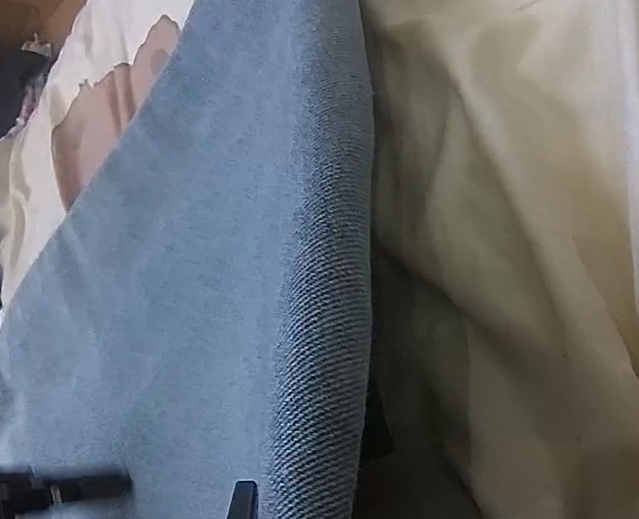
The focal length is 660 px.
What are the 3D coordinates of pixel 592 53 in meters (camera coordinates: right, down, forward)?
(0.061, -0.047, 0.134)

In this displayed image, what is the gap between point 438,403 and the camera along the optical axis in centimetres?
16.2

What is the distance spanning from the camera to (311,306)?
0.356 feet

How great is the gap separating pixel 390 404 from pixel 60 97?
458mm

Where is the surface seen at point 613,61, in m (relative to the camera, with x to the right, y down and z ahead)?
(0.063, -0.044, 0.129)

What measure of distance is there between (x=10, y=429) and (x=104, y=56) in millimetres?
279

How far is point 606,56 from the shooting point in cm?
13.1

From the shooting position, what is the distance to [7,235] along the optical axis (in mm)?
639

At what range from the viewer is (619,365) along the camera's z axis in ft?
0.39

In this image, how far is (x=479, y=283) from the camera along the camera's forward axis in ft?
0.51

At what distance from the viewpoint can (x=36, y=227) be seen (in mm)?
574

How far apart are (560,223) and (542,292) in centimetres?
1.6

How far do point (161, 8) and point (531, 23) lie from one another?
27.8 cm

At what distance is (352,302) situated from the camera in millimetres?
111

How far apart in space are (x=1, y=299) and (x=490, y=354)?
2.080ft

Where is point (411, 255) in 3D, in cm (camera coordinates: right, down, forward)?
(2.4, -0.1, 17.4)

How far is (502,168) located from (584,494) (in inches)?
2.95

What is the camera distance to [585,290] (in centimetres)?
12.8
